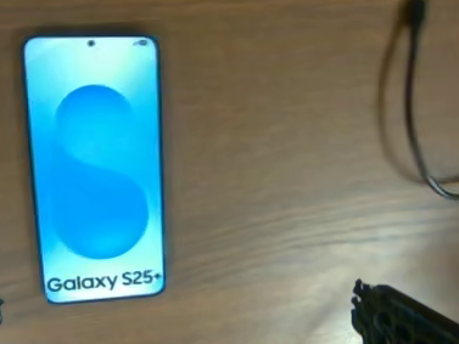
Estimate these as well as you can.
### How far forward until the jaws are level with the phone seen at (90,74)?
0.150 metres

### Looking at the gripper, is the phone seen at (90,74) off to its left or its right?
left

